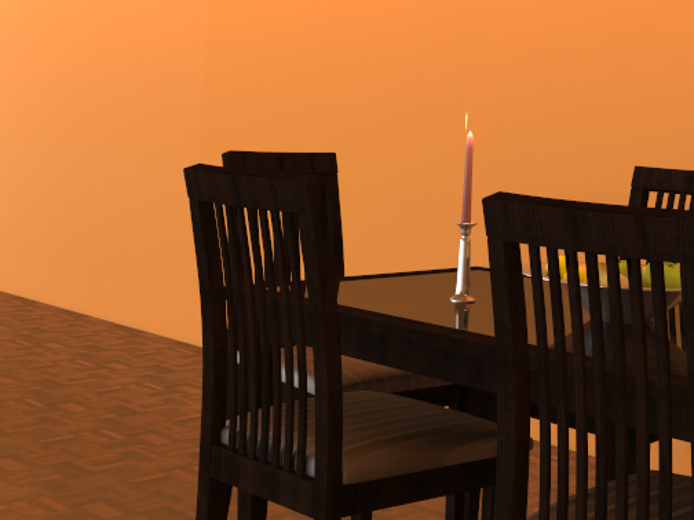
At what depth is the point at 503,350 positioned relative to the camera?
1.42 metres

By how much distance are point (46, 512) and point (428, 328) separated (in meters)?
1.24

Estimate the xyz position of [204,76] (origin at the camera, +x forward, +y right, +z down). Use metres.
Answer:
(4.50, -0.53, -0.68)

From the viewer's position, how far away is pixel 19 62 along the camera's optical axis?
5.51 metres

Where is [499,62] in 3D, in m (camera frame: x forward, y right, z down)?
(3.49, 0.44, -0.57)

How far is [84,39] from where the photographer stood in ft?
16.7

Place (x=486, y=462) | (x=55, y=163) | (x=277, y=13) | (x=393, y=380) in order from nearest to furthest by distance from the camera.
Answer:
1. (x=486, y=462)
2. (x=393, y=380)
3. (x=277, y=13)
4. (x=55, y=163)

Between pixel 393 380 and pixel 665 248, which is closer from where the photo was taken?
pixel 665 248

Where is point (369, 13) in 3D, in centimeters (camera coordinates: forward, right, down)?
(386, 7, -79)

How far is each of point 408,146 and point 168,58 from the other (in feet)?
4.35

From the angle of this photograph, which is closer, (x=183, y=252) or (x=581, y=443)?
(x=581, y=443)

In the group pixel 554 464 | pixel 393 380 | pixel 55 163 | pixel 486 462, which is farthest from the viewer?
pixel 55 163

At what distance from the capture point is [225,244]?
70.5 inches

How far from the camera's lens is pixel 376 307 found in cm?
197

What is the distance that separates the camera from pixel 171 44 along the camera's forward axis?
4.65m

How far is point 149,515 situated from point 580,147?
1492 mm

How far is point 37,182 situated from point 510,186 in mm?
2687

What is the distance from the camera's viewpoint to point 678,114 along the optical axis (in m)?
3.08

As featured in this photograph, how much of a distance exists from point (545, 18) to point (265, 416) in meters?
1.93

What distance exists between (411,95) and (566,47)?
0.59 meters

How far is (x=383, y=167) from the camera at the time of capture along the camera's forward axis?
385cm

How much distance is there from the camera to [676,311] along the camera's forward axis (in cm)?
207

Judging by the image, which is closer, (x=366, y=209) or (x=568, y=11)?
(x=568, y=11)
